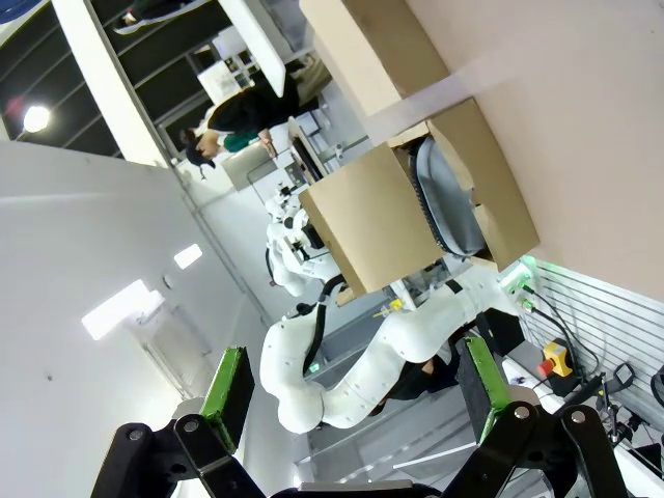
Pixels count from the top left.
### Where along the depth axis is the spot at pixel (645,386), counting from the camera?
55 cm.

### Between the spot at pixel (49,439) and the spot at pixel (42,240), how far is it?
134 cm.

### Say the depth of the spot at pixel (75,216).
254 cm.

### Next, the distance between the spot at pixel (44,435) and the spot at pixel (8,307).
71 cm.

